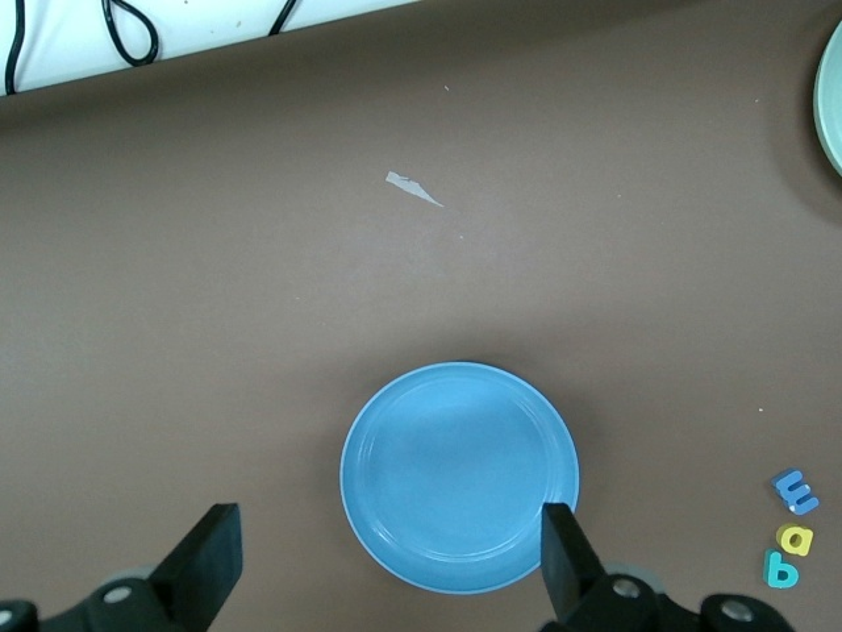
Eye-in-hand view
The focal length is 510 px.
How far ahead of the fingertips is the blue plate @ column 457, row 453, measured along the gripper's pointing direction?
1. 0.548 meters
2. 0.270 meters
2.
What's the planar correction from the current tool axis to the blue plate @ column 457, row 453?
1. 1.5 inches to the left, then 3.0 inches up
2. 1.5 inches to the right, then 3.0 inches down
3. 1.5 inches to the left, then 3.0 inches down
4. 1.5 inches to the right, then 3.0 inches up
2.
